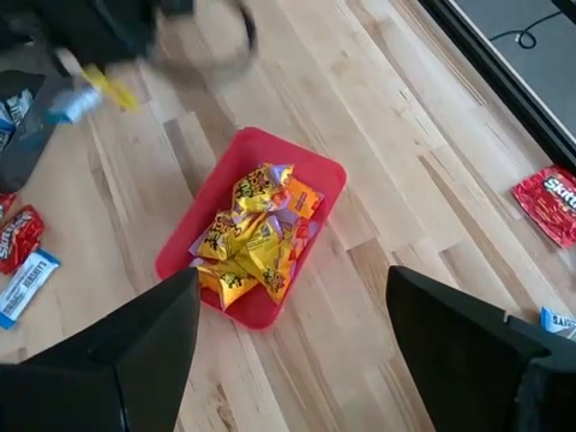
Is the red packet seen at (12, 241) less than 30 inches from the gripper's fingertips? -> yep
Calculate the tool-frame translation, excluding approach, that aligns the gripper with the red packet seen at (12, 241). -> left 11.3 inches and down 4.8 inches
